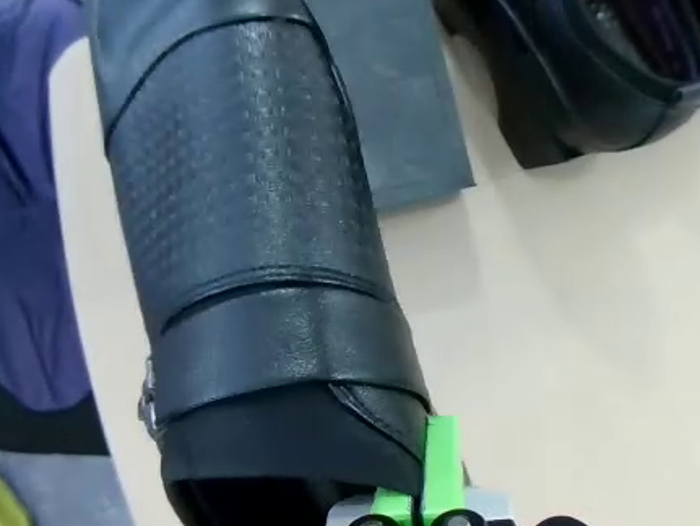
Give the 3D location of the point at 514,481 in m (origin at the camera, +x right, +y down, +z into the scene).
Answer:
(0.111, 0.151, 0.375)

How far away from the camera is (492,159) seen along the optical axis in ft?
1.348

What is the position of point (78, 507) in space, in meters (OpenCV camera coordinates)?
(-0.682, 0.581, 1.253)

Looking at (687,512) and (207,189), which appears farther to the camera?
(687,512)

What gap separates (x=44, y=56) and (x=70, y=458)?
1022 millimetres

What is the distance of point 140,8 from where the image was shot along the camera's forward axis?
0.145 meters

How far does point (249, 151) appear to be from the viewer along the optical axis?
5.14 inches

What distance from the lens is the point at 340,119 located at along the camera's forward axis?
0.143 m

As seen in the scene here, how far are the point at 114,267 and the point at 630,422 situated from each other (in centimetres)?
39.1

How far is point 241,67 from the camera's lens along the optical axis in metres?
0.135

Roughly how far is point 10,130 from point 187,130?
0.703 m

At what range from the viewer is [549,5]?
266 millimetres

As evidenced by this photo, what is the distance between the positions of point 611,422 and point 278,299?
1.123 ft

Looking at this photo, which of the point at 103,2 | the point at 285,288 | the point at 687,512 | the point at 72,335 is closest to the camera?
the point at 285,288

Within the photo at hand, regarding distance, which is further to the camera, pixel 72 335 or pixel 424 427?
pixel 72 335

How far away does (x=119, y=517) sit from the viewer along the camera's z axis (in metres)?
1.247

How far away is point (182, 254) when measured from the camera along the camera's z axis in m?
0.129

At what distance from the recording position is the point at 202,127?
133 millimetres

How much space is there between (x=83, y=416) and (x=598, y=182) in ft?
2.643

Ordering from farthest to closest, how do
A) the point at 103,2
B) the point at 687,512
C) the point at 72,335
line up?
the point at 72,335 > the point at 687,512 > the point at 103,2

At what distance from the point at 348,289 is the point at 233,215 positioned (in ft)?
0.099

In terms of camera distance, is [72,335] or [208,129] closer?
[208,129]

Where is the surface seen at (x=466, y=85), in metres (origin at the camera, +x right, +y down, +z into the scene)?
(0.085, -0.134, 0.421)
